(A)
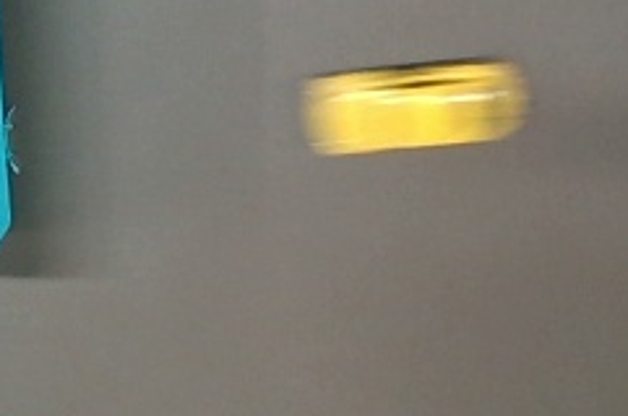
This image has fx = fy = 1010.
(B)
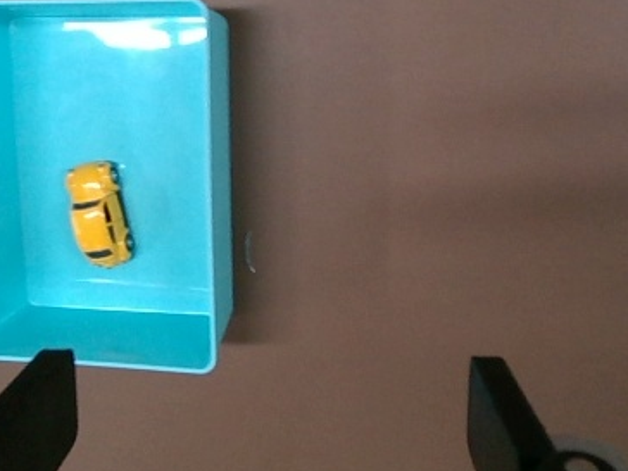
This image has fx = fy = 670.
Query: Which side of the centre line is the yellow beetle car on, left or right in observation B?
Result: left
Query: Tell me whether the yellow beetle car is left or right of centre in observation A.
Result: right
